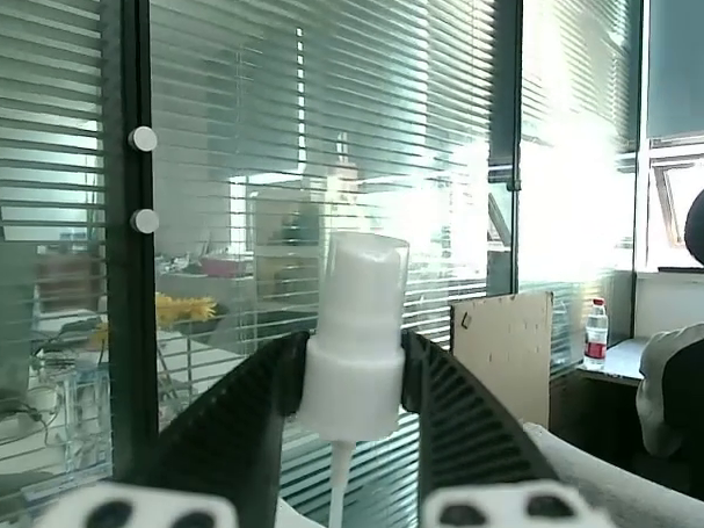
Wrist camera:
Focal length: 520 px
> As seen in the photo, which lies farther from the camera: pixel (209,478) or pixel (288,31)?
Pixel (288,31).
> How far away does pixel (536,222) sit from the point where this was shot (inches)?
About 52.7in.
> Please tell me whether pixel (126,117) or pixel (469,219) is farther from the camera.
Pixel (469,219).
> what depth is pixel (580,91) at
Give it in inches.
About 60.0in.
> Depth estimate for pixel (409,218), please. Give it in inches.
About 41.3in.
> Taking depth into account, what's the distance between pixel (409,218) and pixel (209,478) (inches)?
About 38.8in.
